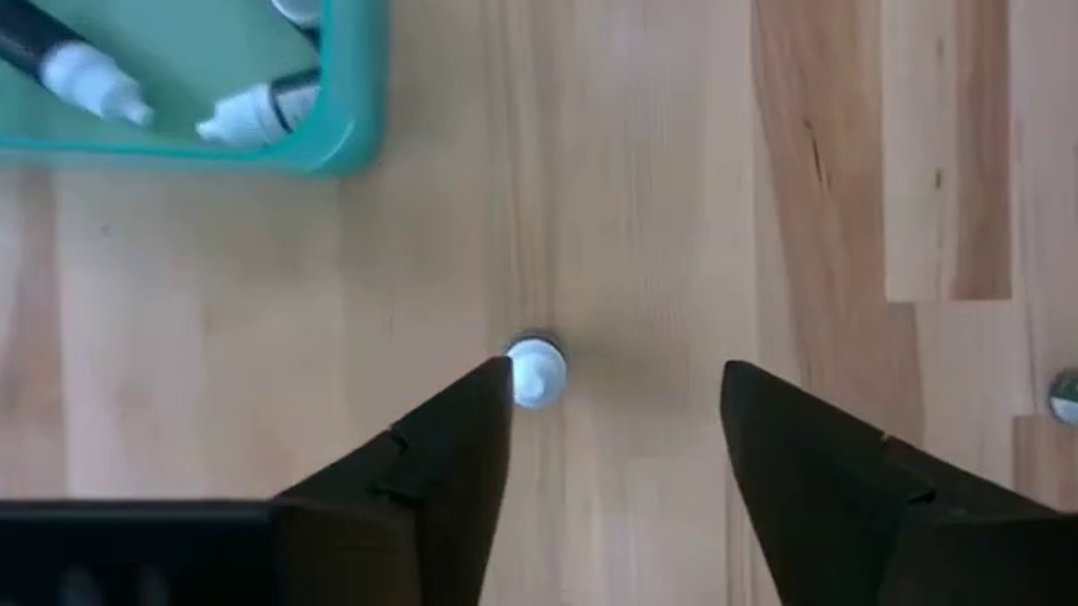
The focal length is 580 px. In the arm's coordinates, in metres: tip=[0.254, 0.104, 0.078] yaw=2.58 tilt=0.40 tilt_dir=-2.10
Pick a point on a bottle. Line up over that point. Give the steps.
Bottle: at (45, 50)
Going straight down, the gripper lands at: (612, 360)
Error right in the picture ≈ -0.173 m
Error up in the picture ≈ 0.096 m
Picture right, in the arm's axes = (cos(yaw), sin(yaw)) = (cos(2.58), sin(2.58)) = (-0.846, 0.533)
Picture up, in the arm's axes = (-sin(yaw), cos(yaw)) = (-0.533, -0.846)
Move = error right * picture right + error up * picture up = -0.173 * (-0.846, 0.533) + 0.096 * (-0.533, -0.846) = (0.095, -0.173) m
Goal = tip + move = (0.254, 0.104) + (0.095, -0.173) = (0.349, -0.069) m
Length of the move = sqrt(0.095^2 + (-0.173)^2) = 0.197 m
Lined up before the move (within 0.02 m)? 0.197 >= 0.02, so no
